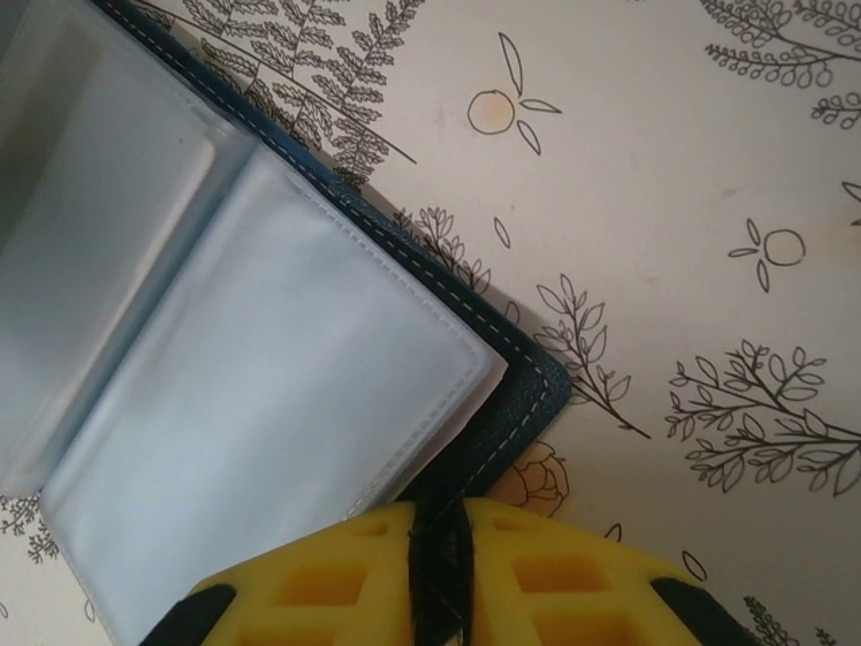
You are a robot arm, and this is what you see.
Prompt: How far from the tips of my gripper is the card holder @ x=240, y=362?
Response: 4.6 cm.

